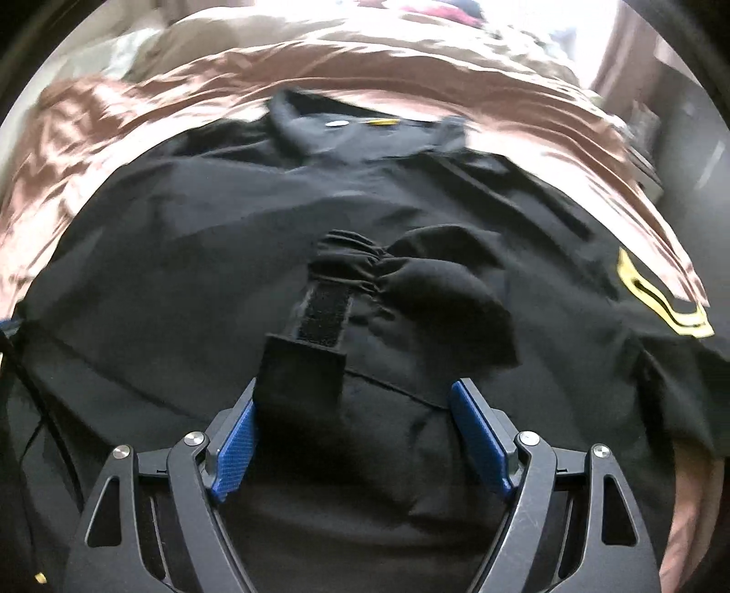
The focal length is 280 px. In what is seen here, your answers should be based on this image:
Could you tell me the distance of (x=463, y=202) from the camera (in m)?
0.199

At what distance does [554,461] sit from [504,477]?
0.015 meters

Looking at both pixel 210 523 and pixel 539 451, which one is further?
pixel 539 451

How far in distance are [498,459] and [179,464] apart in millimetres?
91

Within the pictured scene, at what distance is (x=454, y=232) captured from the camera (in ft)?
0.536

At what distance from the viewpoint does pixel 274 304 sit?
0.147m

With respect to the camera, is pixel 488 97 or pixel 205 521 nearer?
pixel 205 521

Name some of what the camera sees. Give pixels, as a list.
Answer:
- collar [319,127]
- folded sleeve cuff [319,337]

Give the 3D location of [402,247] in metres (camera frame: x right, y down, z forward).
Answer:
(0.024, -0.034, 0.161)

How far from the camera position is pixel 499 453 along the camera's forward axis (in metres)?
0.070

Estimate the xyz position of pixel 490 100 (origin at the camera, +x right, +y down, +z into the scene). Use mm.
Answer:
(224, -355, 365)

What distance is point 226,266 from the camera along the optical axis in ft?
0.518

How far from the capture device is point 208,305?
0.146 meters

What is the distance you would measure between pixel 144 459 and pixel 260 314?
0.095m

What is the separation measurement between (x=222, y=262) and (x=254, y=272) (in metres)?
0.023

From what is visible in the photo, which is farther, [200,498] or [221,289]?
[221,289]

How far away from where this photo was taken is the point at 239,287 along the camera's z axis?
6.00 inches

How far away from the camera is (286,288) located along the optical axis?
153mm
